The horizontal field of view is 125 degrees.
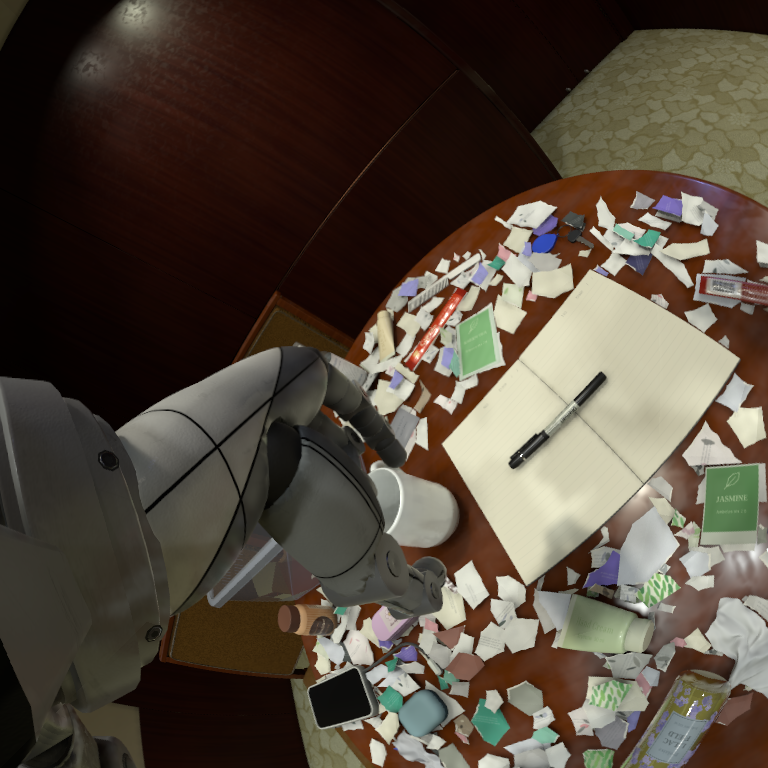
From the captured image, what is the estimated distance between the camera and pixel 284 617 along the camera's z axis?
1.341ft

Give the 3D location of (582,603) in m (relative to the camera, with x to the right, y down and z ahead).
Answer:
(0.167, 0.185, 0.223)

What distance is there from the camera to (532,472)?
12.70 inches

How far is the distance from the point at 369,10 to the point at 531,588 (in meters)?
1.652

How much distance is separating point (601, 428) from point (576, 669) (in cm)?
22.3

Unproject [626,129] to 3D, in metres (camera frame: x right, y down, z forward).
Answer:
(1.270, -1.332, 1.183)

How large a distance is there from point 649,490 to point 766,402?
13.1cm

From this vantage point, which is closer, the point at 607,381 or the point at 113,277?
the point at 607,381

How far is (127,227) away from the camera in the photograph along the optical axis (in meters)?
1.046

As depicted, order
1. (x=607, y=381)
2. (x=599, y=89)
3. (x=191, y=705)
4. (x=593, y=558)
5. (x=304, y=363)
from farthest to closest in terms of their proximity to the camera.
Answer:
1. (x=599, y=89)
2. (x=191, y=705)
3. (x=607, y=381)
4. (x=593, y=558)
5. (x=304, y=363)

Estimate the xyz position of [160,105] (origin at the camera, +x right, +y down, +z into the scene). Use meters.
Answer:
(-0.813, -1.013, 0.806)

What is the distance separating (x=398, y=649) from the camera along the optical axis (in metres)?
0.344

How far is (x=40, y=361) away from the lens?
1.206 meters

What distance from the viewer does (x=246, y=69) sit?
2.711 ft

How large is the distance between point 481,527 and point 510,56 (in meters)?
2.574

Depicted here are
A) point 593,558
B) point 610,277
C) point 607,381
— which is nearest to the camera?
point 593,558

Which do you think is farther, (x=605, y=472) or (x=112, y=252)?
(x=112, y=252)

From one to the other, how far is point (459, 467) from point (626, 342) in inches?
9.15

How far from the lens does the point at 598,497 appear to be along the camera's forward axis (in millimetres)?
259

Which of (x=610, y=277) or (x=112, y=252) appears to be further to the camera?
(x=112, y=252)

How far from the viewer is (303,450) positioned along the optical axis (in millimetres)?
85

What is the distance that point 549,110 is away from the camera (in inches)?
67.02

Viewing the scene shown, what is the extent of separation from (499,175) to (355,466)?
1.614 meters
